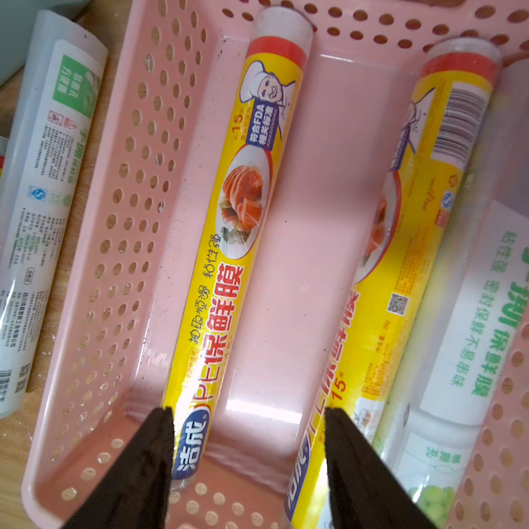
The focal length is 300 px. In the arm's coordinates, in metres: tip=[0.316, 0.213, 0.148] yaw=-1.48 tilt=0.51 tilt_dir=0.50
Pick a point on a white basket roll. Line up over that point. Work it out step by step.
White basket roll: pixel (504, 284)
Where the gripper would land: (294, 331)
Error right in the picture ~ 0.112 m
Error up in the picture ~ 0.039 m
Picture right, in the arm's axes = (cos(yaw), sin(yaw)) = (cos(-1.48), sin(-1.48)) = (0.091, -0.996)
Picture up, in the arm's axes = (-sin(yaw), cos(yaw)) = (0.996, 0.091)
Move = error right * picture right + error up * picture up = 0.112 * (0.091, -0.996) + 0.039 * (0.996, 0.091) = (0.049, -0.108) m
New position = tip + move = (0.316, 0.213) + (0.049, -0.108) = (0.365, 0.105) m
Distance to move = sqrt(0.049**2 + (-0.108)**2) = 0.119 m
Lined up already (within 0.02 m)? 0.119 >= 0.02, so no
